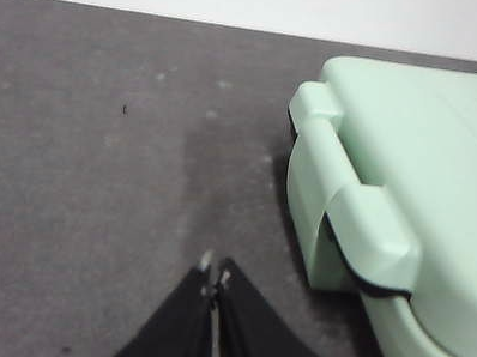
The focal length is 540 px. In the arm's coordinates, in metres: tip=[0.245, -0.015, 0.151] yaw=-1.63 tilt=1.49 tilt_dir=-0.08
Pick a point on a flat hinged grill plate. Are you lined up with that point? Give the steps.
Flat hinged grill plate: pixel (458, 206)
Spot straight below the gripper: below the picture
Error right in the picture ≈ 0.116 m
Error up in the picture ≈ 0.112 m
Picture right, in the arm's axes = (cos(yaw), sin(yaw)) = (cos(-1.63), sin(-1.63)) = (-0.059, -0.998)
Picture up, in the arm's axes = (-sin(yaw), cos(yaw)) = (0.998, -0.059)
Move = error right × picture right + error up × picture up = 0.116 × (-0.059, -0.998) + 0.112 × (0.998, -0.059) = (0.105, -0.122) m
Goal = tip + move = (0.245, -0.015) + (0.105, -0.122) = (0.350, -0.137) m
Distance to move = √(0.105² + (-0.122)²) = 0.161 m
Lined up (within 0.02 m)? 0.161 ≥ 0.02, so no
